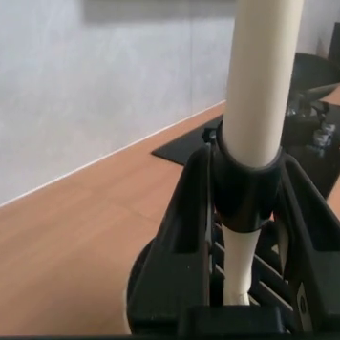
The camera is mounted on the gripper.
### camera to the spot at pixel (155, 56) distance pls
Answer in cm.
about 82.0 centimeters

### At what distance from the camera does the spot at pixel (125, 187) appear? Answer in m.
about 0.671 meters

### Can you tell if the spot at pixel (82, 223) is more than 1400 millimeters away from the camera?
no

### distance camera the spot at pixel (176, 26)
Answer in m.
about 0.831 meters

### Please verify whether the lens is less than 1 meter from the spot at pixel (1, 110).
yes

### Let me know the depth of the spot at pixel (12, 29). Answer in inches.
about 21.4 inches

